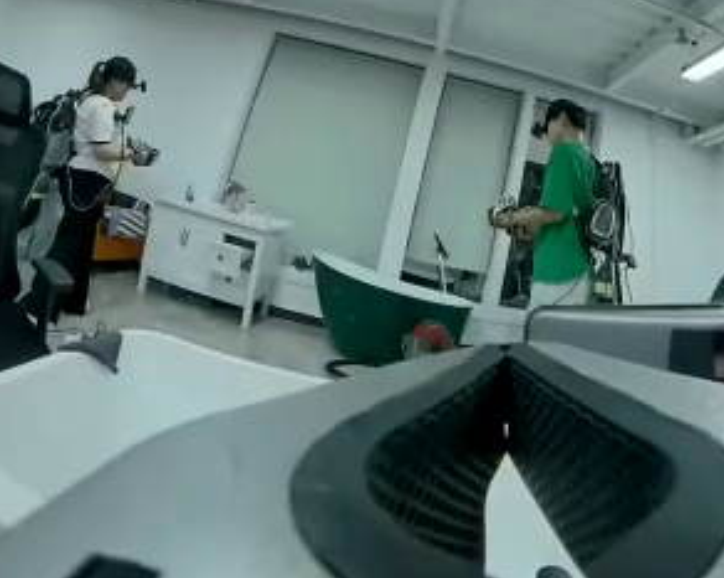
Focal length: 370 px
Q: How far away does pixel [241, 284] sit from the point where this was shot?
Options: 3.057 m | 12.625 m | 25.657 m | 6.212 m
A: 3.057 m
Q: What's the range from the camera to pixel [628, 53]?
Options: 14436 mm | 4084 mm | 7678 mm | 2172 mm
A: 2172 mm
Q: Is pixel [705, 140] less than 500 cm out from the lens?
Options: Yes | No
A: Yes
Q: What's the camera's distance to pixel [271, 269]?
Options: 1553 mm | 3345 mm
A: 3345 mm
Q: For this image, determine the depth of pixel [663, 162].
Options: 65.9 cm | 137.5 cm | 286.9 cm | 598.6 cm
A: 286.9 cm
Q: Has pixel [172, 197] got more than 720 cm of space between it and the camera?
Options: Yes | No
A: No
